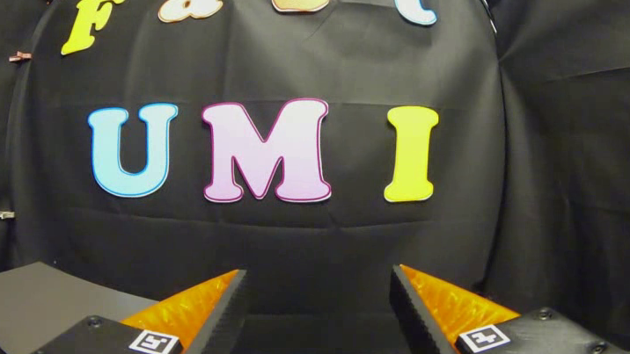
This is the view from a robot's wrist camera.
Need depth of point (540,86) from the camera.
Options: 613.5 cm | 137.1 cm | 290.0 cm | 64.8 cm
64.8 cm
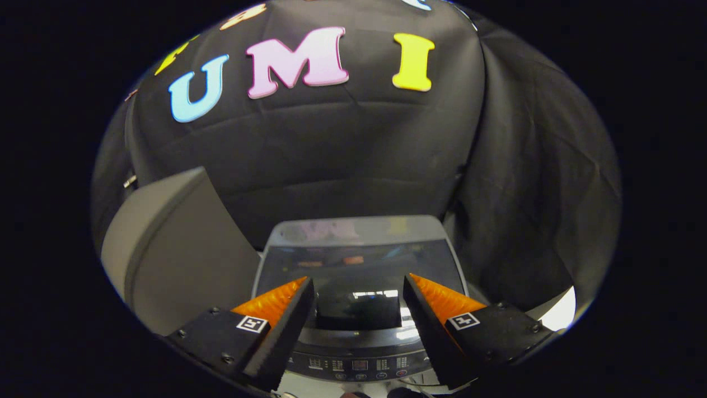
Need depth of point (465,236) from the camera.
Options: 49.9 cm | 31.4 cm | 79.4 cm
79.4 cm
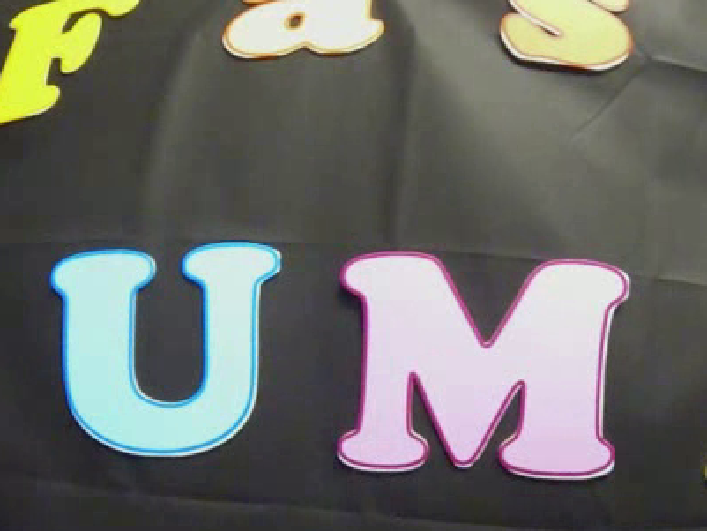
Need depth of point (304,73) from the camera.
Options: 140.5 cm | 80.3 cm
80.3 cm
